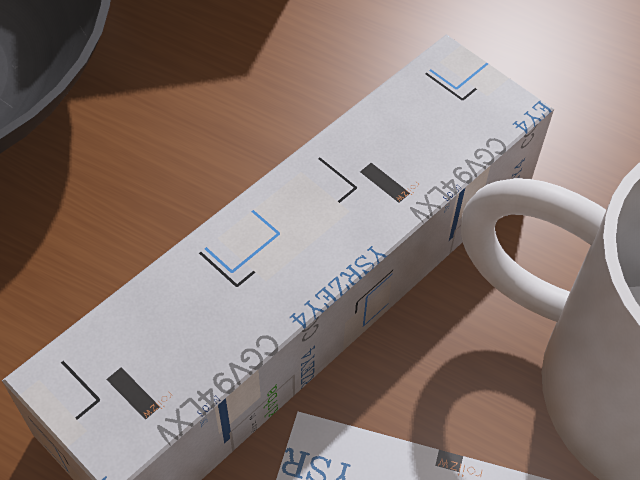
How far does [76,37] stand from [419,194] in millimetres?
141

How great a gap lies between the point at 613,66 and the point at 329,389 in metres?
0.172

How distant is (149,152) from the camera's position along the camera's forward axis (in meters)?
0.362

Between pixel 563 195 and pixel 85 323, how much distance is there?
5.25 inches

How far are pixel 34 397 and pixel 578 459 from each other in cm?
15.7

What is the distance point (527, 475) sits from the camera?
299 mm

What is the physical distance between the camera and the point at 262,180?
1.008ft

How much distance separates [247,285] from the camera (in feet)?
0.943

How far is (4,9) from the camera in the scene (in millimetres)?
390

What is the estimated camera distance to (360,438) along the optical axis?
12.00 inches

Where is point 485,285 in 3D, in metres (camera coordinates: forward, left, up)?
(0.334, -0.054, -0.015)

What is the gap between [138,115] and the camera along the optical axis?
371 mm

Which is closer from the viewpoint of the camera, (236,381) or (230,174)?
(236,381)

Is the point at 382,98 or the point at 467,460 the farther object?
the point at 382,98

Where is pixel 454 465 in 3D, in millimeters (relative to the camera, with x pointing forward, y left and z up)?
(301, -40, -66)

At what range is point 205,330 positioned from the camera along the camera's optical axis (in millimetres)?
280

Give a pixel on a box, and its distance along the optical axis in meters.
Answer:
(279,277), 0.289 meters

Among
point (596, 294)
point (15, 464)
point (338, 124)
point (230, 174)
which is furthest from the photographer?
point (230, 174)
